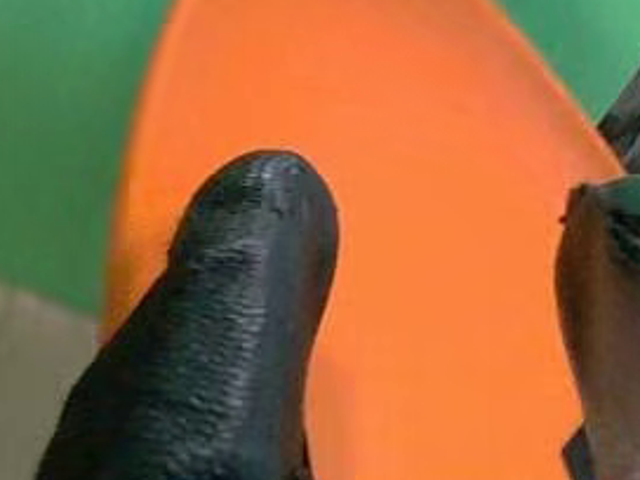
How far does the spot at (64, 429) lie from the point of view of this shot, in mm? 67
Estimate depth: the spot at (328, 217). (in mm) 88
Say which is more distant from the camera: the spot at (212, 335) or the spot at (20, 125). spot at (20, 125)
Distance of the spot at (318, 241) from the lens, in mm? 84
